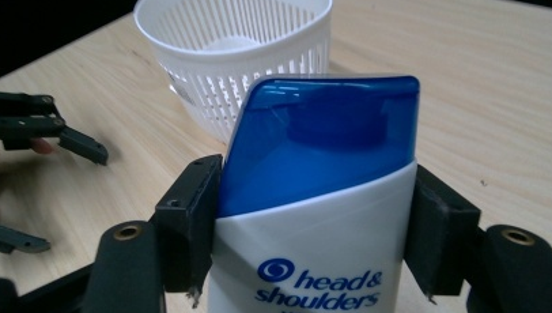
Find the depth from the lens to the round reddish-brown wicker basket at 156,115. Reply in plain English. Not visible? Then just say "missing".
missing
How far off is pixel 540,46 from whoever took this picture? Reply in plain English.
From where the picture was taken, pixel 540,46 is about 28.9 centimetres away.
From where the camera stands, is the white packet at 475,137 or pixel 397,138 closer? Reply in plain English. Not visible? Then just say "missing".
missing
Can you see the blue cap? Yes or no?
yes
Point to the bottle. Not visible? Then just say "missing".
318,256
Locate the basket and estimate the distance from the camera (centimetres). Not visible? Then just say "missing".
244,52, 17.4 centimetres
